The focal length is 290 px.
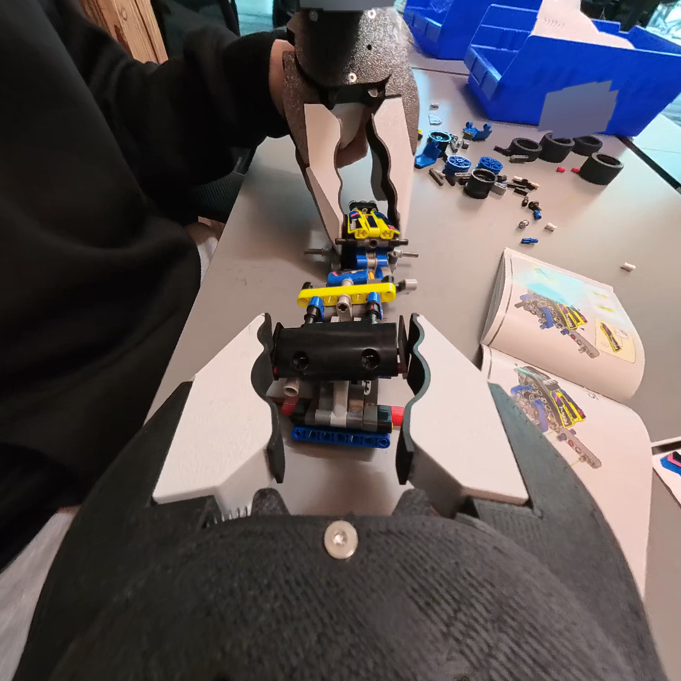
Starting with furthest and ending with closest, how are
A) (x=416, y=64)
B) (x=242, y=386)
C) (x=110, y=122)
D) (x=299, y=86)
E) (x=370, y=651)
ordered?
1. (x=416, y=64)
2. (x=110, y=122)
3. (x=299, y=86)
4. (x=242, y=386)
5. (x=370, y=651)

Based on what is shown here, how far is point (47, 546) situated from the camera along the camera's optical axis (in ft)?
0.625

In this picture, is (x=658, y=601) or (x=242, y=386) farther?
(x=658, y=601)

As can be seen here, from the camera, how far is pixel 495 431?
74 millimetres

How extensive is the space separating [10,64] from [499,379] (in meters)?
0.345

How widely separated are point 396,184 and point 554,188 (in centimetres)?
29.9

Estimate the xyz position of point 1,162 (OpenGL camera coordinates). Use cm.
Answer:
(-19.1, 10.0, -16.1)

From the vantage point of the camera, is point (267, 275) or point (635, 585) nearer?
point (635, 585)

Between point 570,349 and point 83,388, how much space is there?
326 mm

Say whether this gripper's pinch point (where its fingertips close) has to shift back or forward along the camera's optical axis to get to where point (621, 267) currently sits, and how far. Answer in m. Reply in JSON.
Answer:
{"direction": "forward", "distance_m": 0.141}

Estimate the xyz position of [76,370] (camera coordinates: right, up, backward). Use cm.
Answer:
(-16.3, -1.9, -17.7)

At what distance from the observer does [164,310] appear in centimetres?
22.9

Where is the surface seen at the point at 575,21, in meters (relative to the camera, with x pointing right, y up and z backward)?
(0.383, 0.521, -0.467)

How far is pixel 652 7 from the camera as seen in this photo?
2.179 metres

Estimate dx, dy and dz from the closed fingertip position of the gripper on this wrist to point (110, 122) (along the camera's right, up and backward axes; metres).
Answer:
(-0.210, 0.184, -0.108)

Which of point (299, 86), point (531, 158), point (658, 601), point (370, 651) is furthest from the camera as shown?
point (531, 158)

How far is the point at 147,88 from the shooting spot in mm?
256

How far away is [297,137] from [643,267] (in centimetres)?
36.5

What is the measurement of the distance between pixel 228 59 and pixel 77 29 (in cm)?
12.5

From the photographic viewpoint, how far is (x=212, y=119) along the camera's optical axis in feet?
0.886

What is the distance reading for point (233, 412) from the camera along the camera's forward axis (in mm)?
79

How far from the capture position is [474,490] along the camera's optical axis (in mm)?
61

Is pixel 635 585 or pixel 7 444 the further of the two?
pixel 7 444

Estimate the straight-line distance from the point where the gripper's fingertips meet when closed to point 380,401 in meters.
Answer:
0.071

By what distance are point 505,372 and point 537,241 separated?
18.9cm

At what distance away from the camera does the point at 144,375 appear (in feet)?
0.653

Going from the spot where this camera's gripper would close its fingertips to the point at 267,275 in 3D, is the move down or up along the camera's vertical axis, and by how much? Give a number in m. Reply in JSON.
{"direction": "up", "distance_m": 0.041}
